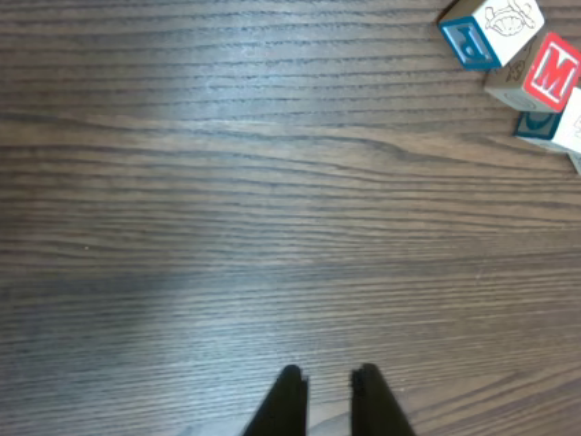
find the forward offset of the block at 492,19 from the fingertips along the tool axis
6.0 inches along the approach axis.
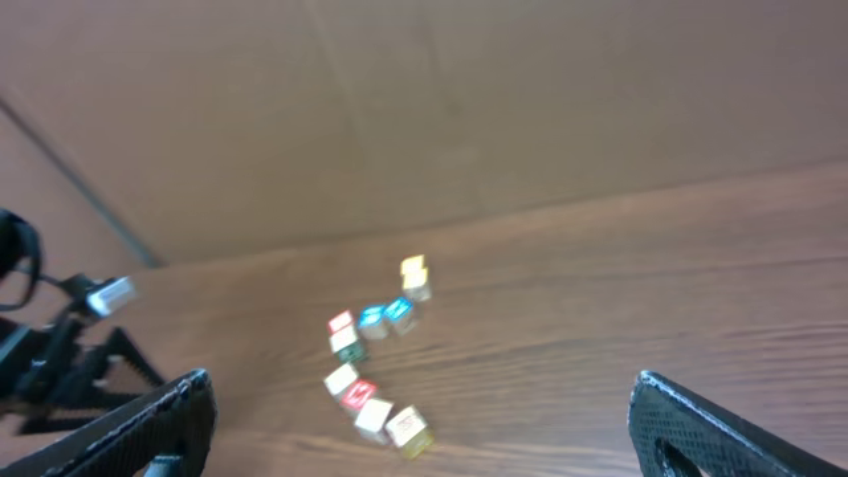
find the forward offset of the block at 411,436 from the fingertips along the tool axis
8.7 inches along the approach axis.
